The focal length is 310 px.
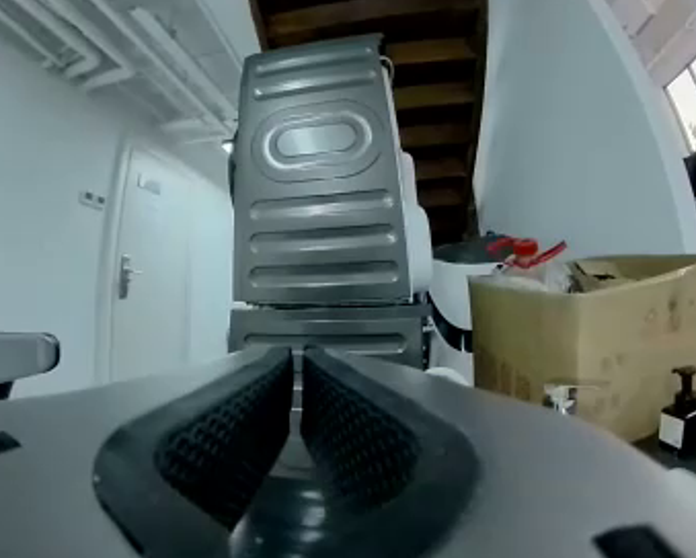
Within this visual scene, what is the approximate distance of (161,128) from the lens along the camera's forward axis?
85.32 inches

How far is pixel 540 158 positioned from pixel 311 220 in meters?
1.267

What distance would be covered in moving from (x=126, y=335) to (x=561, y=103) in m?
2.972

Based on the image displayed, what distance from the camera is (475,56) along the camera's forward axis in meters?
1.422

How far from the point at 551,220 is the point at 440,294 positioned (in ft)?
2.108

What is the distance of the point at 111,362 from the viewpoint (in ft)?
6.163

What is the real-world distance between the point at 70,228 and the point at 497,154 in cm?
279.2

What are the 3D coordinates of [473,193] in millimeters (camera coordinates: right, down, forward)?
(996, -625, 2330)

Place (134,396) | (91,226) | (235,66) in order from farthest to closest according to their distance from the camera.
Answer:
(235,66), (91,226), (134,396)

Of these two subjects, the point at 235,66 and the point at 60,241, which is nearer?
the point at 60,241

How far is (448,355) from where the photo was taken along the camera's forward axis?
1402 mm

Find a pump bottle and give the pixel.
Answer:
(686, 411)

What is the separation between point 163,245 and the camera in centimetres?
239.1

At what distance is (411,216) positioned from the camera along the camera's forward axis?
81.4 cm

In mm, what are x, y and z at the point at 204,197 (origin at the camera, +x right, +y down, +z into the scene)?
(-1513, -808, 2966)

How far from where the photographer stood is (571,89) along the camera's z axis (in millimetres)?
991

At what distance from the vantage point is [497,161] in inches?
73.18

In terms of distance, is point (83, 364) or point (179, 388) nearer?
point (179, 388)
